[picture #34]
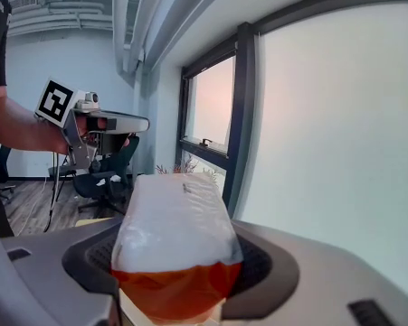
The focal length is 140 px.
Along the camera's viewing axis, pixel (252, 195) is eighty-eight centimetres out.
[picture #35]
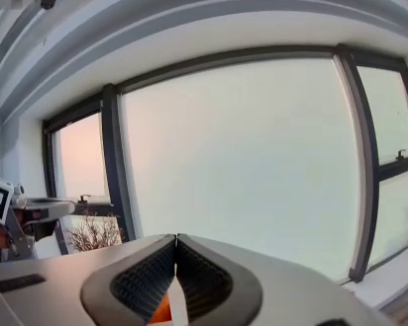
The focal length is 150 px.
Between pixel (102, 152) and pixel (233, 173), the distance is ninety-five centimetres.
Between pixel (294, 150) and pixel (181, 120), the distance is seventy-one centimetres.
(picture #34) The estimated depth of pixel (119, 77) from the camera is one hundred eighty centimetres.
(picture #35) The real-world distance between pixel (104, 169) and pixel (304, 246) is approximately one hundred fifty-one centimetres.
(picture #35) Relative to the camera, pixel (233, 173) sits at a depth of eighty-nine centimetres.
